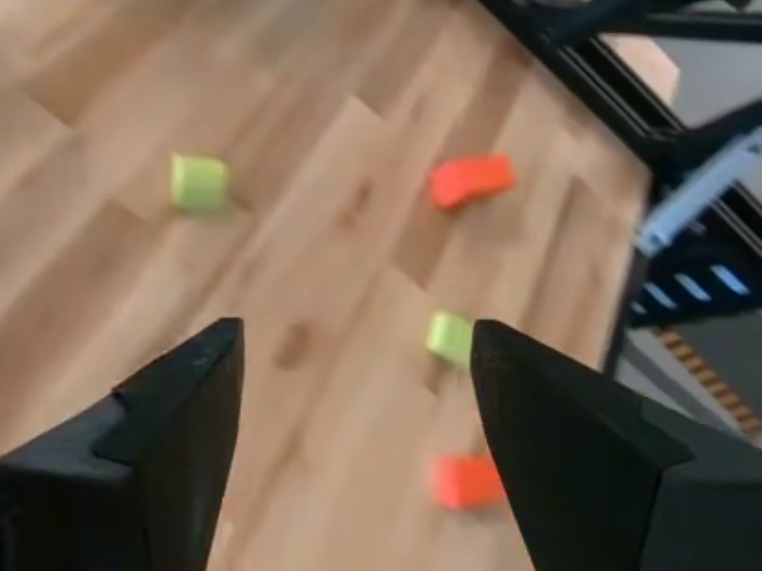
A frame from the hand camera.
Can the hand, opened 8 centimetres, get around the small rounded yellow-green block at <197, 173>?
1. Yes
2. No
1.
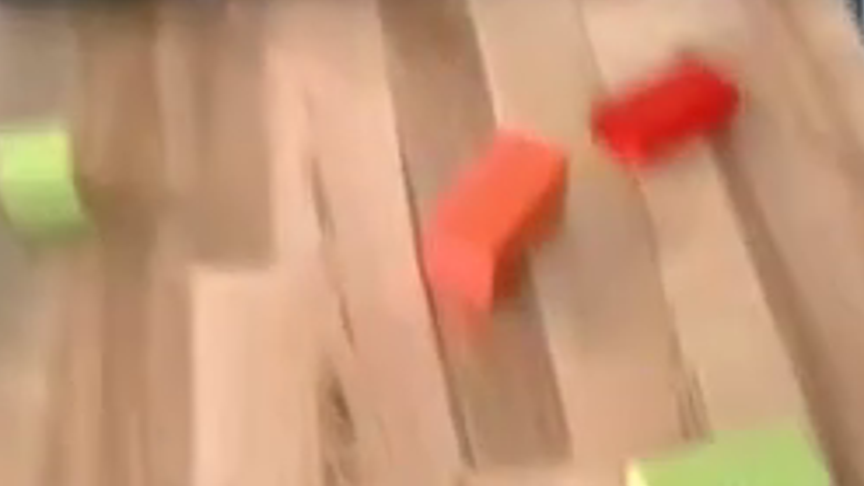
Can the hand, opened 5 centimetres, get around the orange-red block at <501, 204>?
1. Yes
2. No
1.
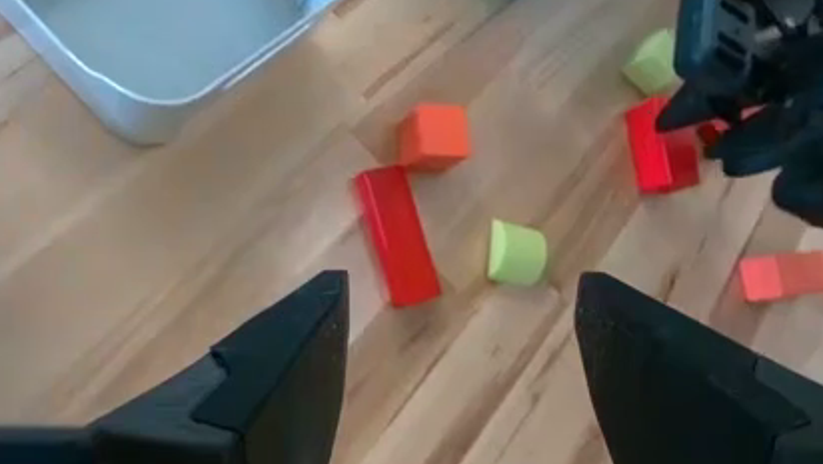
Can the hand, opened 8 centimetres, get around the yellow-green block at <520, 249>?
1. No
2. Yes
2.
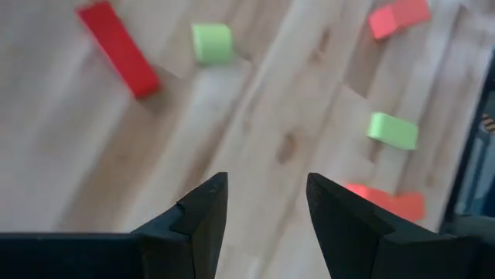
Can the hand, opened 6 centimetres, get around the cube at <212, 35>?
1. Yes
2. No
1.
